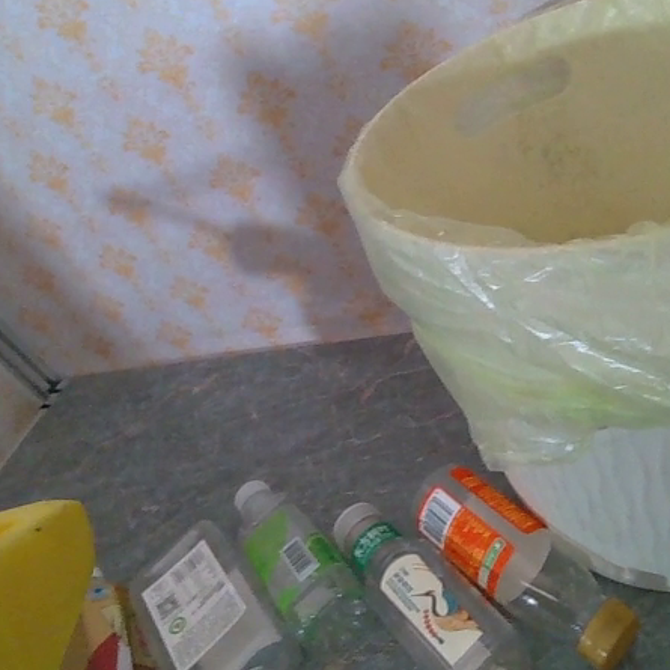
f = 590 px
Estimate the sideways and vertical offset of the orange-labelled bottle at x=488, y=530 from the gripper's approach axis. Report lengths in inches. 2.7in right / 9.1in down
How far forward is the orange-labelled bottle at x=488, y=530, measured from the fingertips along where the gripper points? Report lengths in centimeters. 21.5cm
